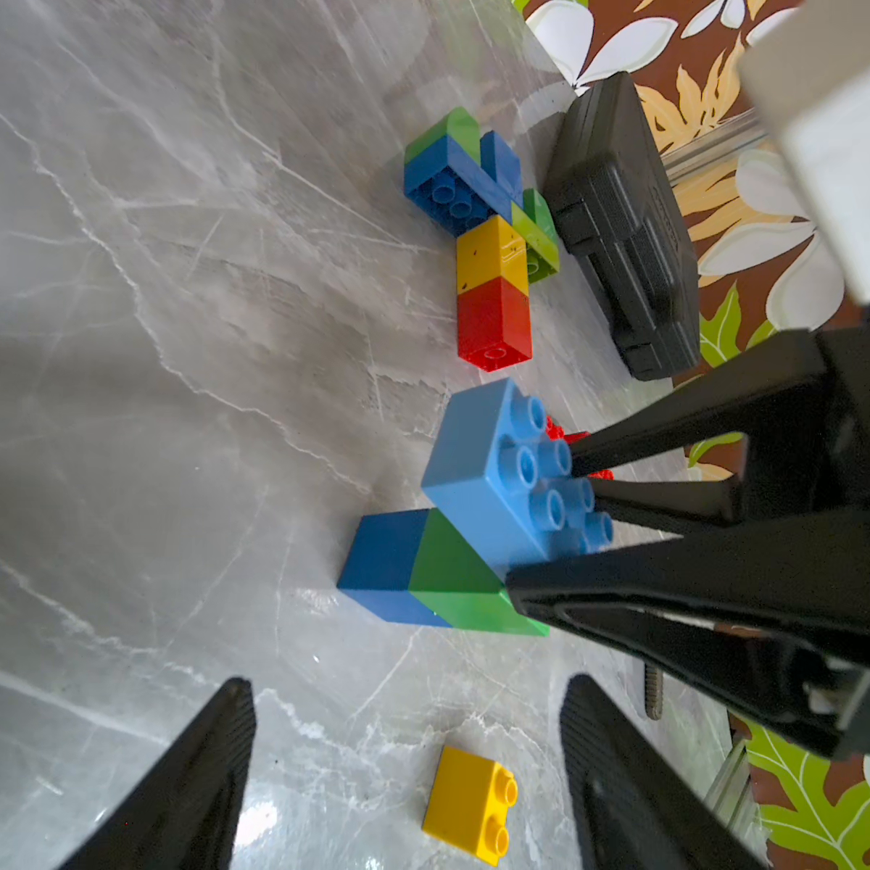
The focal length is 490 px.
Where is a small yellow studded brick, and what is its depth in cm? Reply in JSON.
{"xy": [476, 786], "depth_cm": 20.4}
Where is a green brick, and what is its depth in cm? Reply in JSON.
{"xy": [457, 584], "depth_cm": 15.8}
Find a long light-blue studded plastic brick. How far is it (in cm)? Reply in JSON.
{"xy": [500, 484], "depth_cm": 11.2}
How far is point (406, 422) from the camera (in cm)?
24.4
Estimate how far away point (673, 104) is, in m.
0.636
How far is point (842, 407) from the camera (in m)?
0.108
